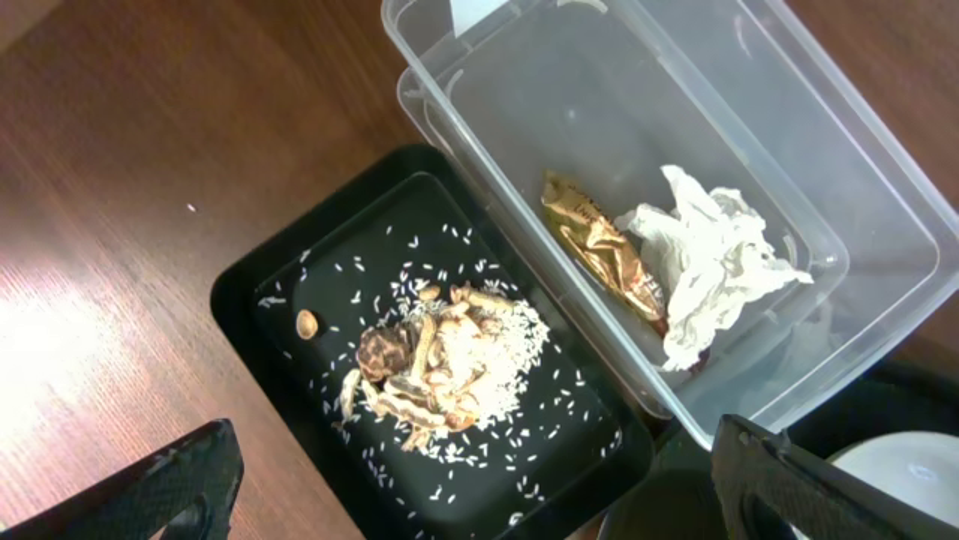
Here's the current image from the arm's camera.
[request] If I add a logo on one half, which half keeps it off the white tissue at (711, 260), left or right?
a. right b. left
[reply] b
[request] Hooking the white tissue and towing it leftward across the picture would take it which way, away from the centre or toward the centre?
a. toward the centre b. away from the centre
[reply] a
